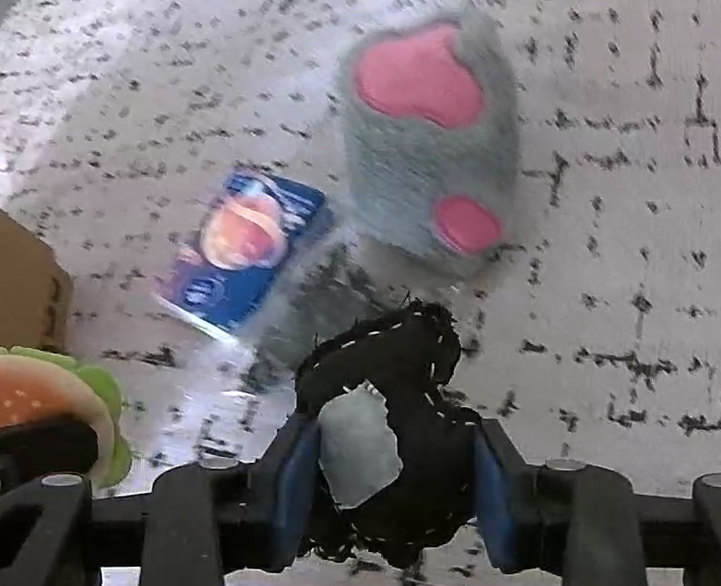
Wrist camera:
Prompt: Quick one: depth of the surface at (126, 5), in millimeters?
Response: Estimated at 541 millimeters.

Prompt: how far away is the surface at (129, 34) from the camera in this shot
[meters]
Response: Roughly 0.512 meters.

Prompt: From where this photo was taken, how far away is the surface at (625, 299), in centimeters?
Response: That's 24.7 centimeters.

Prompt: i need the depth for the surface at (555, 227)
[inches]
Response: Roughly 10.7 inches.

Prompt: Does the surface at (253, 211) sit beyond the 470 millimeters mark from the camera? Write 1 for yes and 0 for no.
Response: 0

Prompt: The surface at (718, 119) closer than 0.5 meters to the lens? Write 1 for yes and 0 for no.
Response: 1

